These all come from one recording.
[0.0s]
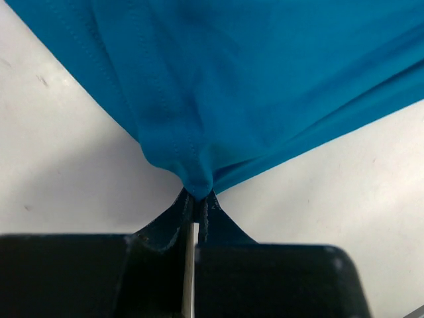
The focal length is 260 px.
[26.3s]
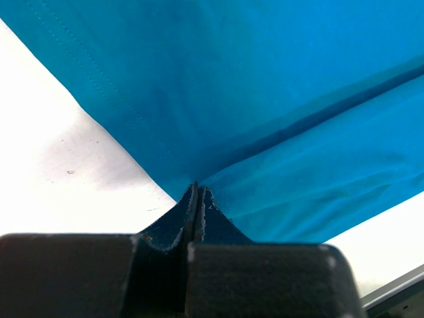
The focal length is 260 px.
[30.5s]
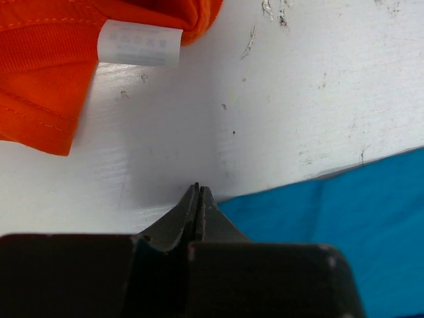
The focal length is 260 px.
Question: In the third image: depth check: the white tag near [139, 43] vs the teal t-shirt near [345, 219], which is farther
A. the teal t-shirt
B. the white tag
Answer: A.

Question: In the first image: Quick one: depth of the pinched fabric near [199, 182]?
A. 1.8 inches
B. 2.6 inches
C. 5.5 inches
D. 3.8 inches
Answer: C.

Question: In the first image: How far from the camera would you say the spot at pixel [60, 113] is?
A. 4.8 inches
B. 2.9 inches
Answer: A.

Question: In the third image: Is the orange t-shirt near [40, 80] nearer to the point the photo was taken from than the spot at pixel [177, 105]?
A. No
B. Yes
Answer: B.

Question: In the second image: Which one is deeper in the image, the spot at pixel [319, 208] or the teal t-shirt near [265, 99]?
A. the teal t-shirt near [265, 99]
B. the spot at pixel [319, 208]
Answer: B.

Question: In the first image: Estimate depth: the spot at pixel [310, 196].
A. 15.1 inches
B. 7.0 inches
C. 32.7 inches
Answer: B.

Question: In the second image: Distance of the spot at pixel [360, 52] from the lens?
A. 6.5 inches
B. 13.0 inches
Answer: A.

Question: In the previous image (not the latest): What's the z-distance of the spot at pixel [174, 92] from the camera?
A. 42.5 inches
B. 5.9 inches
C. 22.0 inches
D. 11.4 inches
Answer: B.

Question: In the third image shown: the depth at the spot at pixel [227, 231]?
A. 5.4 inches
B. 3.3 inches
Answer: B.

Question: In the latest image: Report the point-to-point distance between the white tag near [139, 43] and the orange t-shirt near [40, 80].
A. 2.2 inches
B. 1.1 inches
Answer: A.

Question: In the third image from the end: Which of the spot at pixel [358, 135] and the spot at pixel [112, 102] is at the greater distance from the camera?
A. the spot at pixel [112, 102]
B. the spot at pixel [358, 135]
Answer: B.

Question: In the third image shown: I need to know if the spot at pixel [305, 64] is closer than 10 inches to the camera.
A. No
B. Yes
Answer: B.

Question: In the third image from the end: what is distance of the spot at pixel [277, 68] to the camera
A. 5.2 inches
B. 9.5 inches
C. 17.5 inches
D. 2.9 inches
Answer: A.

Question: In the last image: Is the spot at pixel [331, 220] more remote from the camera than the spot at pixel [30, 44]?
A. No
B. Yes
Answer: B.

